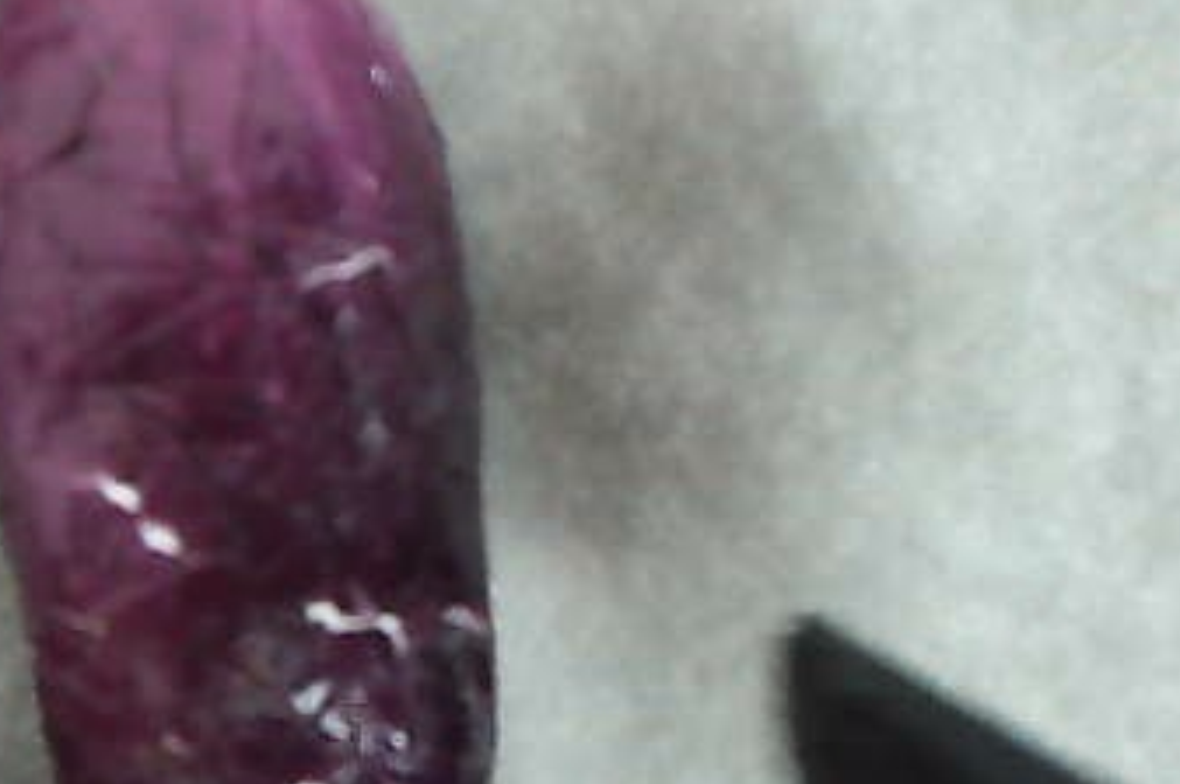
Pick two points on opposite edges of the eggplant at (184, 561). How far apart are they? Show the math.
Physical size ≈ 3.5 cm
Edges: (20, 580), (480, 529)
Size in pixels = √((480 − 20)² + (580 − 529)²) = 463 px
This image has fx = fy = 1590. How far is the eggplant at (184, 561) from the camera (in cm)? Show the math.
Depth = focal length × physical size / size in pixels = 1590 × 3.5 / 463 = 12.0 cm
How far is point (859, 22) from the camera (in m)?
0.15
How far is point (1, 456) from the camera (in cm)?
11.3
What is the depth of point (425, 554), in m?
0.12
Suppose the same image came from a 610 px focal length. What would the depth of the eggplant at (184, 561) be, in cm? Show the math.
Depth = focal length × physical size / size in pixels = 610 × 3.5 / 463 = 4.6 cm
